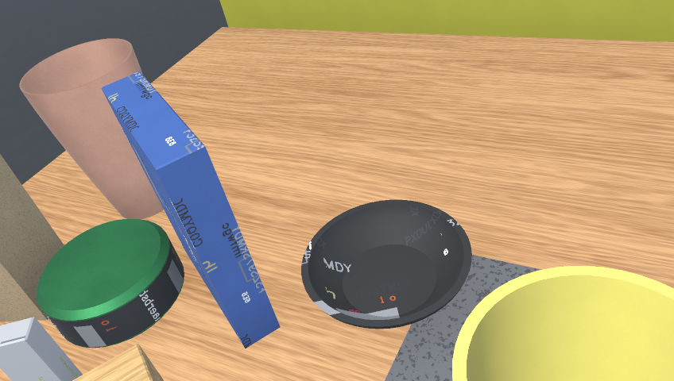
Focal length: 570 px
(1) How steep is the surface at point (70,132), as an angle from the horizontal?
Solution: approximately 85°
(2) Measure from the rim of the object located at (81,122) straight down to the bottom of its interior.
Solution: approximately 12 cm
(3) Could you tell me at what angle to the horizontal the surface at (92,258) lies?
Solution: approximately 0°
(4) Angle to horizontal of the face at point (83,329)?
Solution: approximately 90°
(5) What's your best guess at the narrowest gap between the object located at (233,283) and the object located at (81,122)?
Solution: approximately 4 cm
